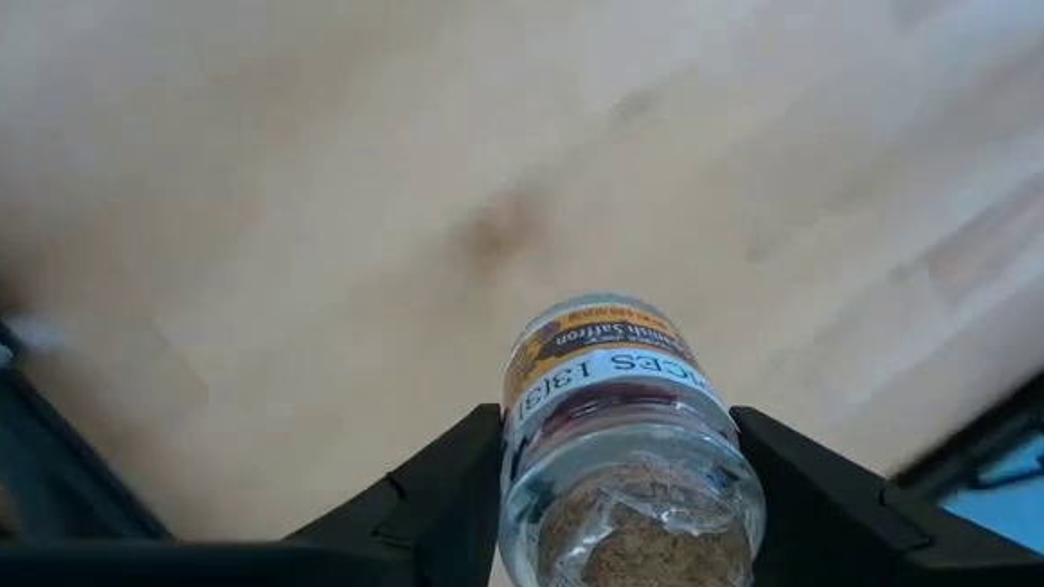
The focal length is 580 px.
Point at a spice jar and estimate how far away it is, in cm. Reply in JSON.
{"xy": [632, 521], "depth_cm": 7.6}
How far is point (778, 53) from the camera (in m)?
0.26
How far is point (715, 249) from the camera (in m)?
0.28
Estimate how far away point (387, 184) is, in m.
0.25
